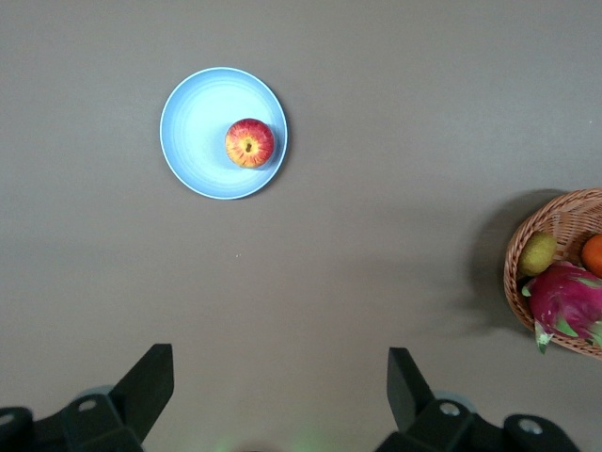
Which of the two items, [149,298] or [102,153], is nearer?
[102,153]

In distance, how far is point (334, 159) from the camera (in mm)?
589

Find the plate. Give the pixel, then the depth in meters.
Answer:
(197, 132), 0.581 meters

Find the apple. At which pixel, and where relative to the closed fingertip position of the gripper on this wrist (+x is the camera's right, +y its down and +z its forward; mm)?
(249, 143), offset (-67, -186, 359)

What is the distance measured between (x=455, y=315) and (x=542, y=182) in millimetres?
261

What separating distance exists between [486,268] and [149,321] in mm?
597

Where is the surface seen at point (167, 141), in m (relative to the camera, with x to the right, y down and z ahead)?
(-0.215, -0.140, 0.575)

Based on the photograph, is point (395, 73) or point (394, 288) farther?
point (394, 288)

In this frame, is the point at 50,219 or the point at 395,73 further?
the point at 50,219

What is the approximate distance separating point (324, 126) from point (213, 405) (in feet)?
1.774

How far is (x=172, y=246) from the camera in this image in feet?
2.048

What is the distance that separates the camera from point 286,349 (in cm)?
65.3

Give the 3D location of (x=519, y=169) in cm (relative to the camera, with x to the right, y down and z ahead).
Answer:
(34.7, -9.8, 58.2)

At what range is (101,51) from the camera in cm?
57.0

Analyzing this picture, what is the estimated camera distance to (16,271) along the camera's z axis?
2.105 ft

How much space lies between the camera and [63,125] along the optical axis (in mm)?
593

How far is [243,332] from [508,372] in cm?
47.9

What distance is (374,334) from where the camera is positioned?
0.642m

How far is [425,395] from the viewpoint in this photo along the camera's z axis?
0.116m
